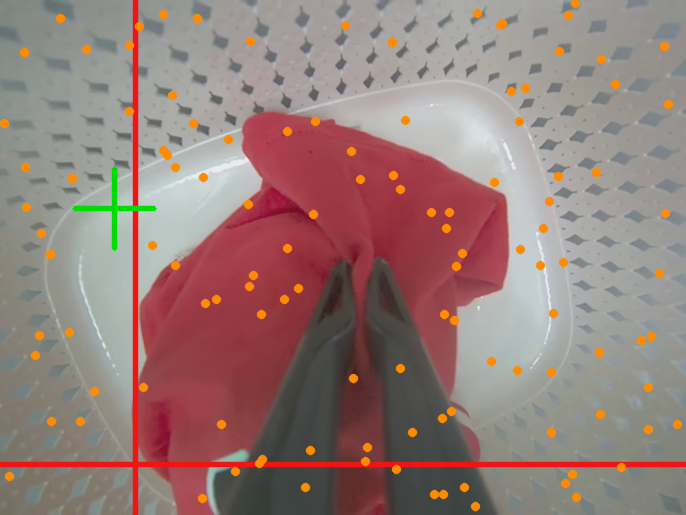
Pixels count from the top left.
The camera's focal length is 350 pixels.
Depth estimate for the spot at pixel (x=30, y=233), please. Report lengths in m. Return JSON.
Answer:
{"answer_m": 0.150}
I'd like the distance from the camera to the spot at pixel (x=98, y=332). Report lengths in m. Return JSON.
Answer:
{"answer_m": 0.181}
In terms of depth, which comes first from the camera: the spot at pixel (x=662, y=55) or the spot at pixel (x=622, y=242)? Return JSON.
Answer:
{"answer": "spot at pixel (x=662, y=55)"}
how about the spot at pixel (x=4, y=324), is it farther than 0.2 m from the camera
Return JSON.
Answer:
{"answer": false}
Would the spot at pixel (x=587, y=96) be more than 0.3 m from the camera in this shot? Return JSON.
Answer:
{"answer": false}
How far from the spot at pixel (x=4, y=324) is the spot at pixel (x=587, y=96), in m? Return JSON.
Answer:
{"answer_m": 0.257}
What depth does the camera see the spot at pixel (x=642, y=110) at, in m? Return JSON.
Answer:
{"answer_m": 0.125}
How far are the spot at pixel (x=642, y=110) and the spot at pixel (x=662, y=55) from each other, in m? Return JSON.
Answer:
{"answer_m": 0.023}
